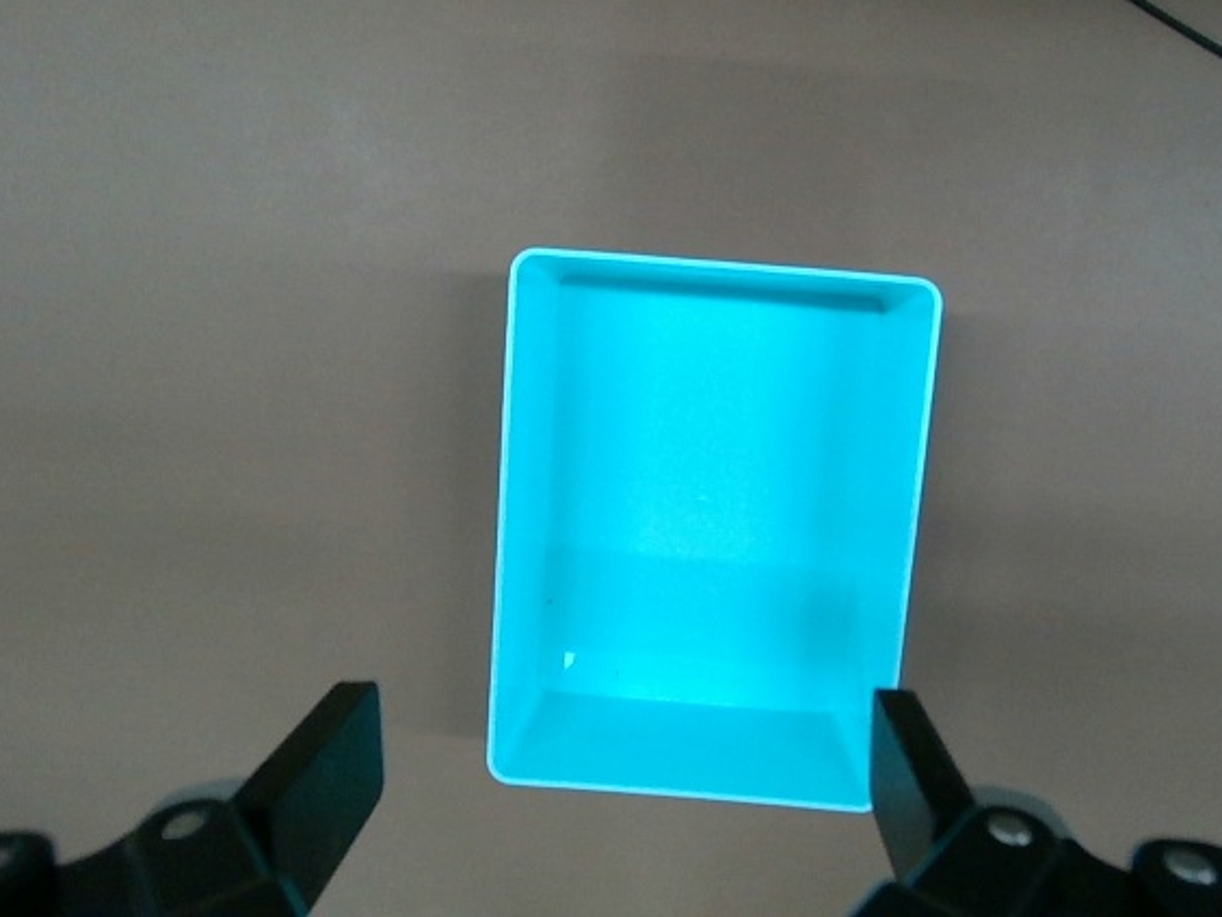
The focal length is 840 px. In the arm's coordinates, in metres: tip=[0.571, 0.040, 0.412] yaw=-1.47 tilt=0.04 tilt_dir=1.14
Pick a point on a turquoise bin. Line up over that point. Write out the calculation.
Turquoise bin: at (714, 429)
Spot straight below the gripper: (688, 429)
Error right in the image ~ 0.018 m
Error up in the image ~ 0.000 m
Image right, in the arm's axes = (cos(yaw), sin(yaw)) = (cos(-1.47), sin(-1.47)) = (0.101, -0.995)
Image up, in the arm's axes = (-sin(yaw), cos(yaw)) = (0.995, 0.101)
Move = error right * image right + error up * image up = 0.018 * (0.101, -0.995) + 0.000 * (0.995, 0.101) = (0.002, -0.018) m
Goal = tip + move = (0.571, 0.040) + (0.002, -0.018) = (0.573, 0.022) m
Distance to move = sqrt(0.002**2 + (-0.018)**2) = 0.018 m
Lined up before the move (within 0.02 m)? 0.018 < 0.02, so yes
